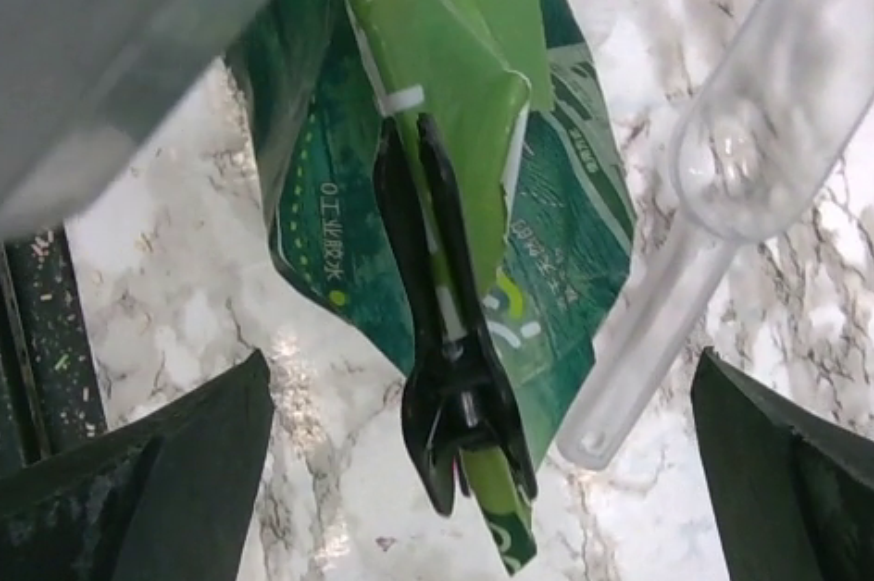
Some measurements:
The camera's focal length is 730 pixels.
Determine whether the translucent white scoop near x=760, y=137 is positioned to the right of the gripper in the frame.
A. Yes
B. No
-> A
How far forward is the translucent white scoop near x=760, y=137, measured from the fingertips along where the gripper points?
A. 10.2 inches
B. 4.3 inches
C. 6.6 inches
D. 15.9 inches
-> C
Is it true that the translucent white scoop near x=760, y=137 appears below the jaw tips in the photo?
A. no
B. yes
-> A
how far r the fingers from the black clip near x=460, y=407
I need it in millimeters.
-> 8 millimeters
